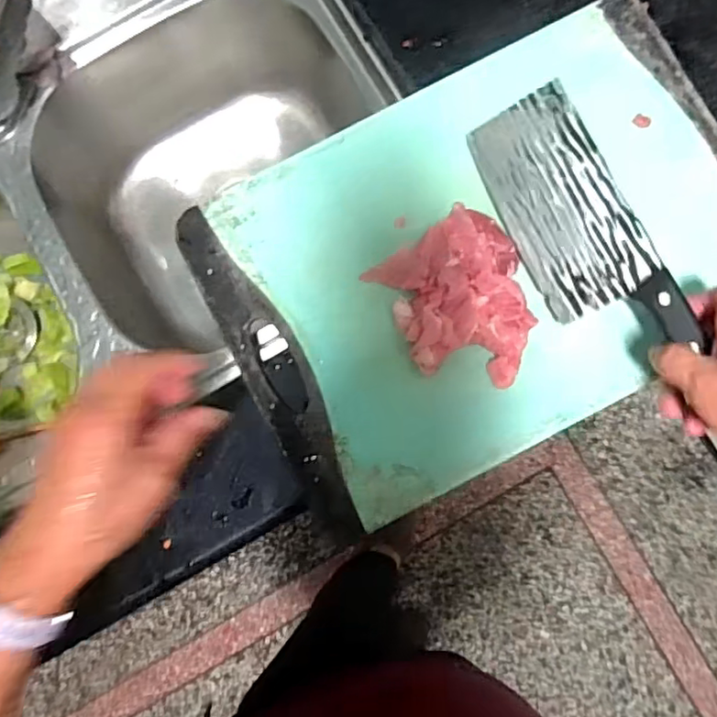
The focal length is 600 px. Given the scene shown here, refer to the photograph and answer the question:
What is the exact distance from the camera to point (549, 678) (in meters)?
1.18

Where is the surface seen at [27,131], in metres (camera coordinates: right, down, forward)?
(-0.302, -0.207, 0.548)

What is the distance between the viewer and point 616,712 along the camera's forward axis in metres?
1.17

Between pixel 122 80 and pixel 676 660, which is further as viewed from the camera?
pixel 676 660

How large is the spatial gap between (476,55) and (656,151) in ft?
0.56

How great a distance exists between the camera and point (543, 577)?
1.21 m

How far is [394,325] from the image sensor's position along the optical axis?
0.48m

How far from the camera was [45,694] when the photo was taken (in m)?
1.17

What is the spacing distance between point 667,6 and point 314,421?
1.512 ft

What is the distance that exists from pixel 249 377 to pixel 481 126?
277 mm

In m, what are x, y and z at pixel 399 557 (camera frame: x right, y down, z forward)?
(0.082, 0.402, 1.209)

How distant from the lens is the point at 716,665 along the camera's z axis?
45.88 inches

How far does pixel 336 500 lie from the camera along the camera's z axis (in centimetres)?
46.7

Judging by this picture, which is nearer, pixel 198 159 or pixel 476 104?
pixel 476 104

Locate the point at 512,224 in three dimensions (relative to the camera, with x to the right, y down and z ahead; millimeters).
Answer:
(122, -107, 476)

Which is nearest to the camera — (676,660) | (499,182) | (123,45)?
(499,182)

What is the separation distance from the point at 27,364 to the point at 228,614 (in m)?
0.74

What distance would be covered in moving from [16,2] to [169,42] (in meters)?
0.16

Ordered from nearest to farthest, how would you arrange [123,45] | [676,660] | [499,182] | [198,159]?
[499,182] < [123,45] < [198,159] < [676,660]

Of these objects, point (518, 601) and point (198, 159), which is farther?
point (518, 601)

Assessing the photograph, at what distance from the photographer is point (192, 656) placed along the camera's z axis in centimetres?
119.8

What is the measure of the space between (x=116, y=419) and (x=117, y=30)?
425mm

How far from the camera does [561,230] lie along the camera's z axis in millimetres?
460
